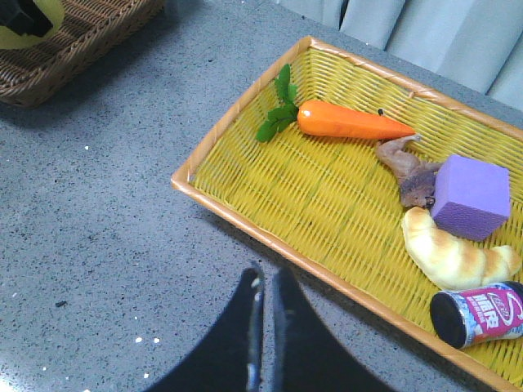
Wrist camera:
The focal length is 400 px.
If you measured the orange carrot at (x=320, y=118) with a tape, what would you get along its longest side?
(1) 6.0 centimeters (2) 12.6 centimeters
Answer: 2
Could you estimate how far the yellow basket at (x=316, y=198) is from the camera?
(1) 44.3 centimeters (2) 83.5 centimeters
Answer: 1
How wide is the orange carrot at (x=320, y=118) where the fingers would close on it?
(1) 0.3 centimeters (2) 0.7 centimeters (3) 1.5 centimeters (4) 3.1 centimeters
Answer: 4
